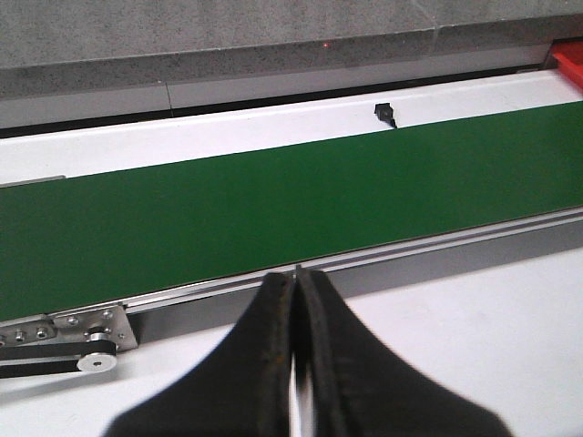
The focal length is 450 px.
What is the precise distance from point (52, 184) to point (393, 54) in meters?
0.459

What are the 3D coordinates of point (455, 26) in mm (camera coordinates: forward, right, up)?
(619, 224, 236)

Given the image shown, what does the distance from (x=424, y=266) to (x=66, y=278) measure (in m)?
0.326

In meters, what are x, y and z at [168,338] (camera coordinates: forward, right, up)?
(0.393, -0.109, -0.122)

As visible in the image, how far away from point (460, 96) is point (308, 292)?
0.640 metres

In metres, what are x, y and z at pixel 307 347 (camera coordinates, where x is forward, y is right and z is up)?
(0.093, 0.003, -0.031)

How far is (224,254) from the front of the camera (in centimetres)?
36.9

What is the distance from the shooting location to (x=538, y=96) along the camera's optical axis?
672 millimetres

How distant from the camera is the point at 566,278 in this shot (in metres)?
0.441

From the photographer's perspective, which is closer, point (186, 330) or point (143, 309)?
point (143, 309)

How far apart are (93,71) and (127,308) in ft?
1.084

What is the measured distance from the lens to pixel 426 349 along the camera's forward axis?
0.388m

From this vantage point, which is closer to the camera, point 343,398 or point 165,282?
point 343,398

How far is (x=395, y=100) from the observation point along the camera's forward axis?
0.659m

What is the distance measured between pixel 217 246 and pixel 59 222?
142mm

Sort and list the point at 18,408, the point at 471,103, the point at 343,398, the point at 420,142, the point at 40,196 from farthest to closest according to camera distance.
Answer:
1. the point at 471,103
2. the point at 420,142
3. the point at 40,196
4. the point at 18,408
5. the point at 343,398

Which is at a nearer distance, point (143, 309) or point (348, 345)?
point (348, 345)

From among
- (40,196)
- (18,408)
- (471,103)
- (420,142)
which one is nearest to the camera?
(18,408)

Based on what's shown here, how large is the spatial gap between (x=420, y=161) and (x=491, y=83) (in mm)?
331

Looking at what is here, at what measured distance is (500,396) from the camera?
14.19 inches

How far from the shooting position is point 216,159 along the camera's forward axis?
1.482ft

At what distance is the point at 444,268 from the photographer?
1.473 feet

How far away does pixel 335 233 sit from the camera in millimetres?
386
